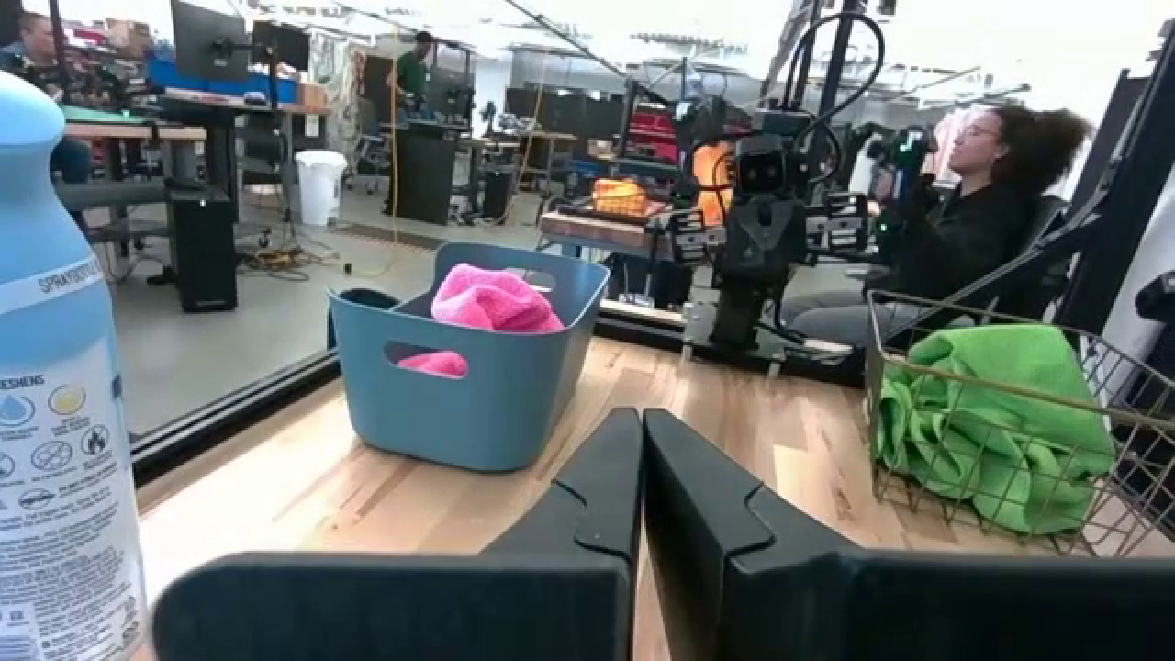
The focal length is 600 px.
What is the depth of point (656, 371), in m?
0.700
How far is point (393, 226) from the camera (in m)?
5.453
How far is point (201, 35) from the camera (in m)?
3.484
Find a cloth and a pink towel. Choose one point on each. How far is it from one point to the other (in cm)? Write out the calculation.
Cloth: pixel (1005, 450), depth ~ 46.8 cm
Pink towel: pixel (487, 300), depth ~ 50.9 cm
Difference across the image ~ 43.5 cm
Depth difference = 50.9 - 46.8 = 4.1 cm
Total distance = sqrt(difference across the image**2 + depth difference**2) = sqrt(43.5**2 + 4.1**2) = 43.7 cm
